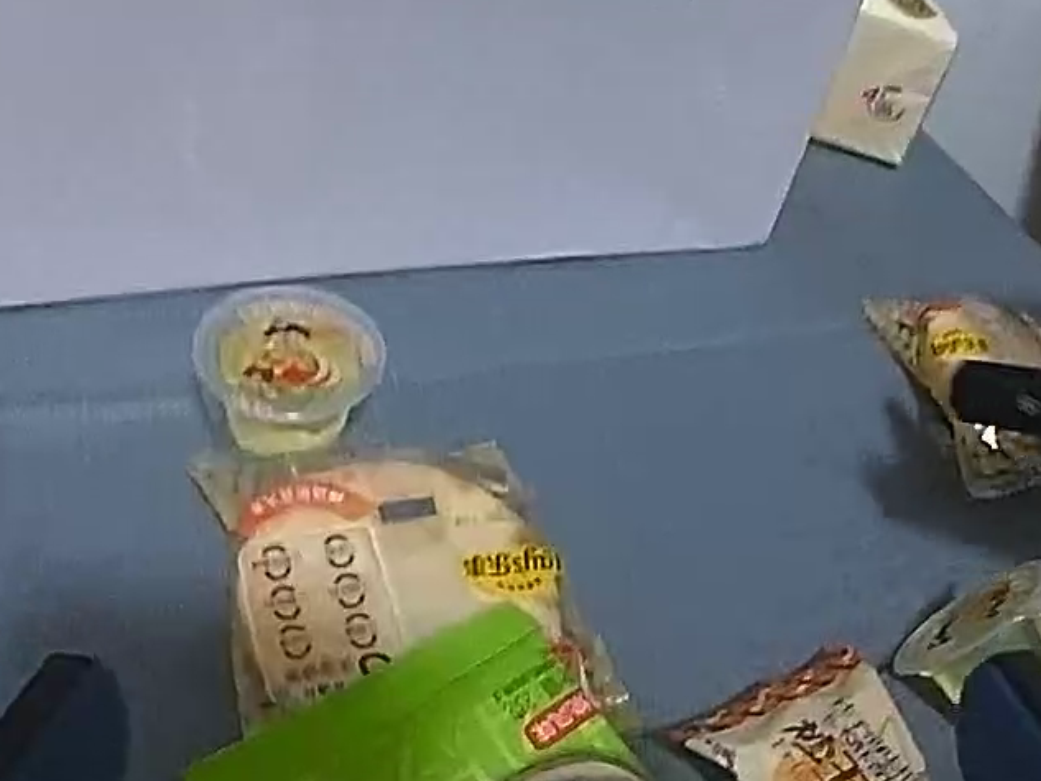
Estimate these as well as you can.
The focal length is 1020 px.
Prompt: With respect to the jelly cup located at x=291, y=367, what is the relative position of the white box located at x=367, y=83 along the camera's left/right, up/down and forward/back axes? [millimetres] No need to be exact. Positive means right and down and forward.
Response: [13, -78, 27]

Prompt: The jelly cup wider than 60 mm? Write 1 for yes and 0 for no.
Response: 0

